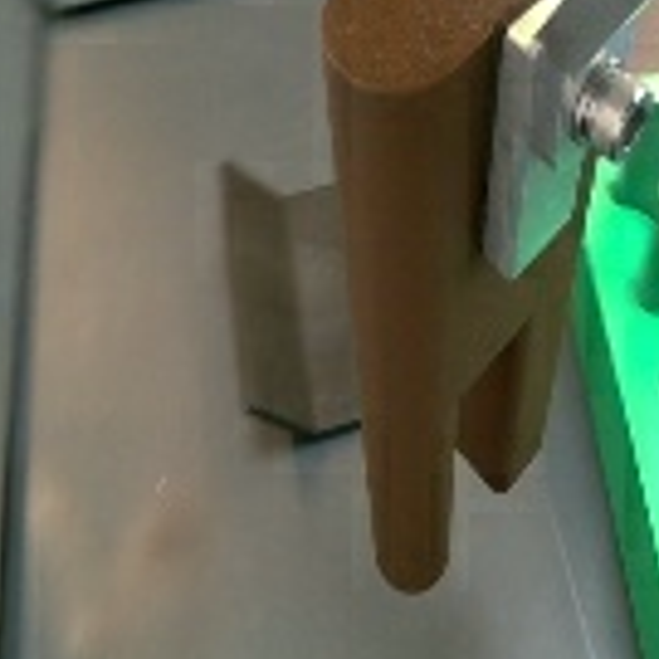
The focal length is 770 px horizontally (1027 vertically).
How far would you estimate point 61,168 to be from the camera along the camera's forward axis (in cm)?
48.5

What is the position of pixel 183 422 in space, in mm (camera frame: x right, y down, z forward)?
(-72, 35, 394)

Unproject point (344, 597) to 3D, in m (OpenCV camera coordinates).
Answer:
(0.007, 0.090, 0.342)

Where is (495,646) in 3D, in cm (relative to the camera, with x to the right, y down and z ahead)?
(7.1, 10.2, 32.2)

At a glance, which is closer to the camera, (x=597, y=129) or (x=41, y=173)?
(x=597, y=129)

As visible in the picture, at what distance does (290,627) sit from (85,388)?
0.492 ft

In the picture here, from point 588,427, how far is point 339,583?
0.431ft

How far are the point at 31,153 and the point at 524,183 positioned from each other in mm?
428

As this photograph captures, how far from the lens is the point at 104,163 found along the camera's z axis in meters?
0.483

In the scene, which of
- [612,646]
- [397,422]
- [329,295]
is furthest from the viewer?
[329,295]

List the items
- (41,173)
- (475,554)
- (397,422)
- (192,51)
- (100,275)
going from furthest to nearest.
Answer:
(192,51) > (41,173) > (100,275) > (475,554) > (397,422)

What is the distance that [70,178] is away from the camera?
18.91 inches

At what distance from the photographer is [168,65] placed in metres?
0.517

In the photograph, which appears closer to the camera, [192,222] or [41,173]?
[192,222]

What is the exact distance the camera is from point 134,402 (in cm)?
40.3

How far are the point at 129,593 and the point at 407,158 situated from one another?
11.08 inches

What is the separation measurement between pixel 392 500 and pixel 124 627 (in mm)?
198

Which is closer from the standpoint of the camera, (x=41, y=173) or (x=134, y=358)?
(x=134, y=358)

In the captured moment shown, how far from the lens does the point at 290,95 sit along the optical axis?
1.610 feet

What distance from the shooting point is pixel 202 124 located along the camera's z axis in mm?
487

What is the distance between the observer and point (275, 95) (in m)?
0.492

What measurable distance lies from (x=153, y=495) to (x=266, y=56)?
0.785 feet

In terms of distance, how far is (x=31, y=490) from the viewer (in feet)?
1.273
